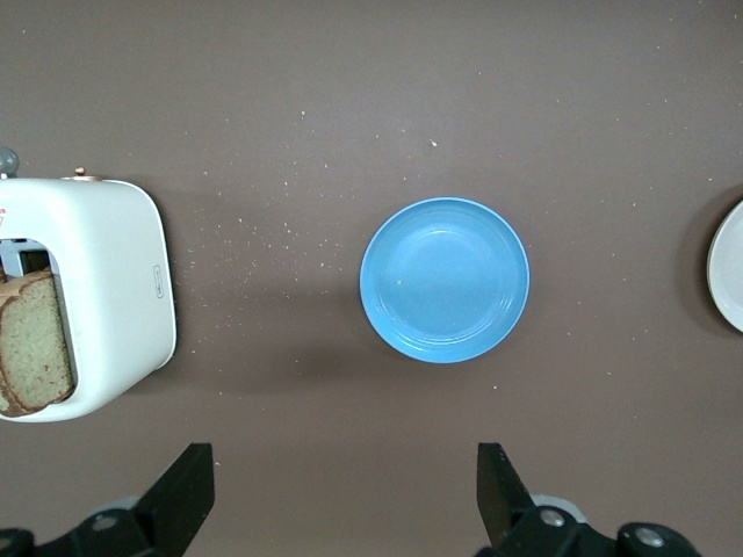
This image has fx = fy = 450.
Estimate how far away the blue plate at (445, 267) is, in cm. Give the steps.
Real size ~ 19.8 cm
Edge pixels: (360, 280), (528, 280)
Size in pixels = 528 - 360 = 168 px
Depth = focal length * real size / size in pixels = 450 * 19.8 / 168 = 53.0 cm
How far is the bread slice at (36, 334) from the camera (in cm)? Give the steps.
Real size ~ 11.5 cm
Edge pixels: (36, 272), (36, 411)
Size in pixels = 411 - 272 = 139 px
Depth = focal length * real size / size in pixels = 450 * 11.5 / 139 = 37.2 cm
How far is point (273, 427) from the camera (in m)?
0.588
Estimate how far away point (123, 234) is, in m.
0.447
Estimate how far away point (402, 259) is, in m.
0.540
